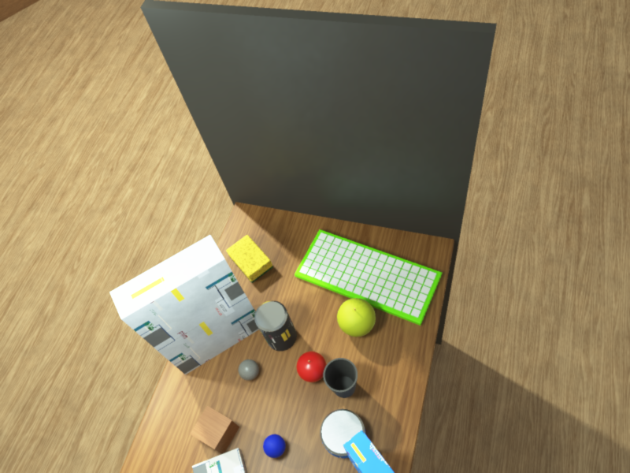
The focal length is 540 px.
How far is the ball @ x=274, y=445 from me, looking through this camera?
about 1.01 metres
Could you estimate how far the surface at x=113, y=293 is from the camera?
about 0.92 metres
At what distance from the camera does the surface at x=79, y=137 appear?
about 2.57 metres
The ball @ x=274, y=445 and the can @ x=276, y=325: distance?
about 0.22 metres
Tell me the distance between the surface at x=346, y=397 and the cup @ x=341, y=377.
about 0.04 metres
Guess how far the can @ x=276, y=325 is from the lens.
about 1.05 metres
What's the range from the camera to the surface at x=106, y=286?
about 2.12 metres
